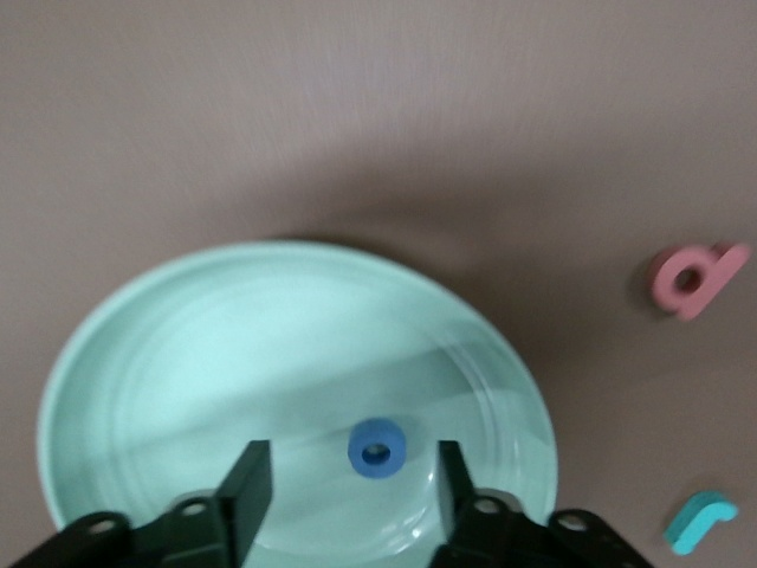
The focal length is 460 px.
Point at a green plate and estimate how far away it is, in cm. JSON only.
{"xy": [237, 343], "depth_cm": 17.9}
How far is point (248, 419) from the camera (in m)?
0.19
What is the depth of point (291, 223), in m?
0.17
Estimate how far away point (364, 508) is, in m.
0.20
